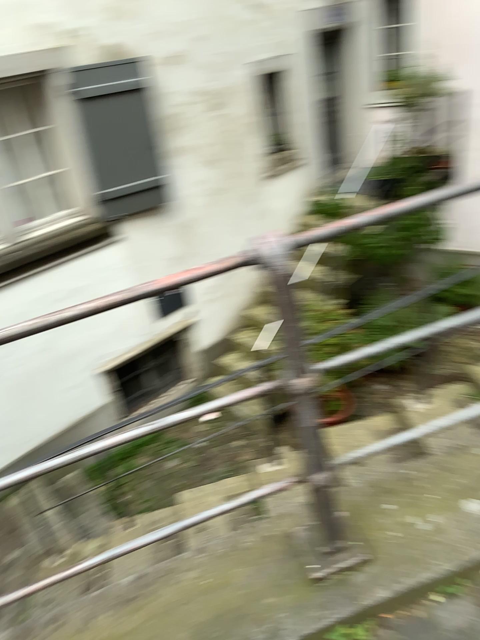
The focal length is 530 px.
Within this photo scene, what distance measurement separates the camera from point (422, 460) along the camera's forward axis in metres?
1.74

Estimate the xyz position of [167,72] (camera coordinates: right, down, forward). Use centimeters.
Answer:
(-64, -213, 459)

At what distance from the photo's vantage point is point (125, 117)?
435 cm

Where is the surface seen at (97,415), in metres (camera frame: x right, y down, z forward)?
(-1.35, 0.91, 4.97)

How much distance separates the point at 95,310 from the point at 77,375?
13.4 feet

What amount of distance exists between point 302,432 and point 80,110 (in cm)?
371

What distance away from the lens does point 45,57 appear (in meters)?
3.86

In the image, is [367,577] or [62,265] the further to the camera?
[62,265]

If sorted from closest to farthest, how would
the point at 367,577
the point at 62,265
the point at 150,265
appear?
the point at 367,577, the point at 62,265, the point at 150,265

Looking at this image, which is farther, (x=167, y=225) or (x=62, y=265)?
(x=167, y=225)

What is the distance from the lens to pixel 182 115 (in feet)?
15.8

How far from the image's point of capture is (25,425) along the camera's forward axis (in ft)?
14.6

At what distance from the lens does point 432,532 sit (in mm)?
1501

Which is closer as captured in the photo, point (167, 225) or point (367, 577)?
point (367, 577)

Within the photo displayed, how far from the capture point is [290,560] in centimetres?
151

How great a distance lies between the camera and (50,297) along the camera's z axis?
4.23 m

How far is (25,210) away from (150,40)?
176 cm

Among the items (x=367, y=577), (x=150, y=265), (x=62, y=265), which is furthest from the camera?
(x=150, y=265)

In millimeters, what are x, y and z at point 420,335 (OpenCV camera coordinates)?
(417, 39, 1233)

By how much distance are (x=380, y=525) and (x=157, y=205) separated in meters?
3.80

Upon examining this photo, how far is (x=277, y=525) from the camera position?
1629mm

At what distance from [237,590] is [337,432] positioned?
227 cm

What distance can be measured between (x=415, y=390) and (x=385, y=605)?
2.55 m
